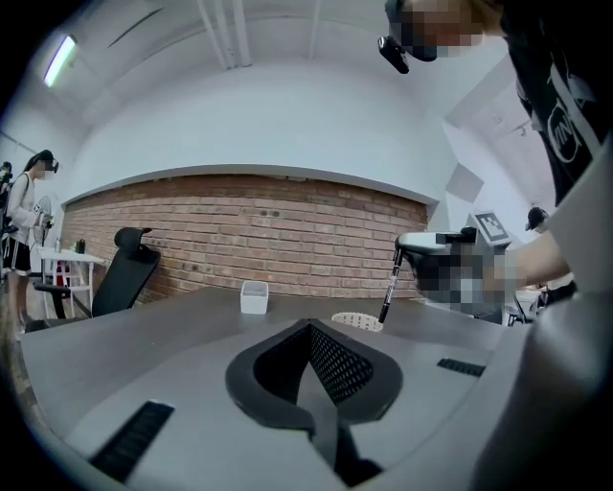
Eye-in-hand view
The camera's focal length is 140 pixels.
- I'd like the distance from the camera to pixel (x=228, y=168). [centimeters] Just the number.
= 72.1
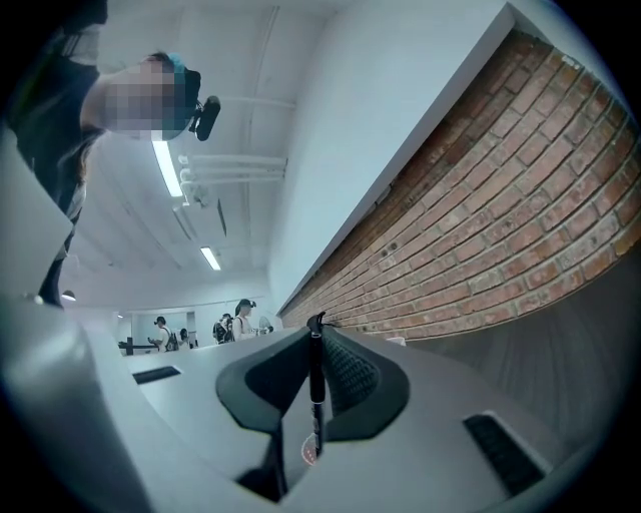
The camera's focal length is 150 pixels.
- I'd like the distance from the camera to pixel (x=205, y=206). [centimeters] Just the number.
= 190.0
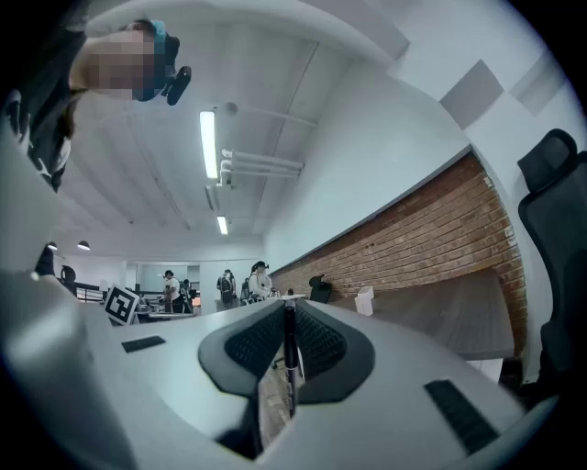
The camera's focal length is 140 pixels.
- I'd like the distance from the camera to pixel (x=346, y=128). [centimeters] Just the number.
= 128.3
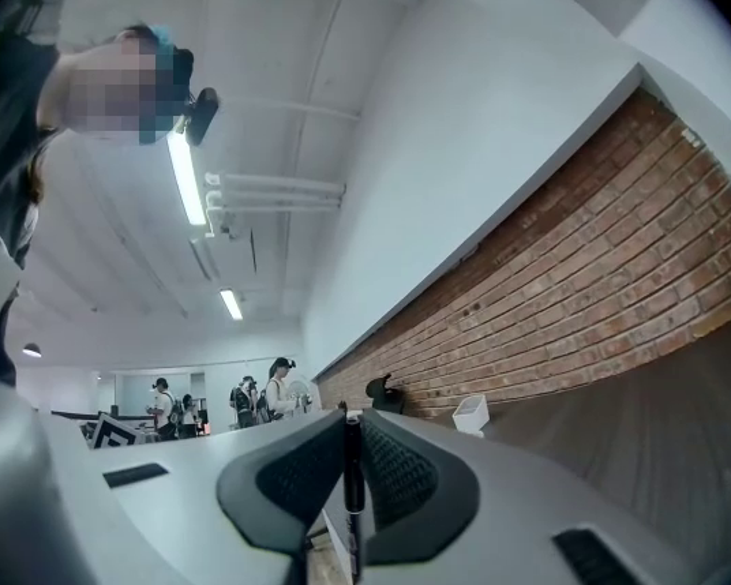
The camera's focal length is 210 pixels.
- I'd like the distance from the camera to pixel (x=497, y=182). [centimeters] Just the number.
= 64.7
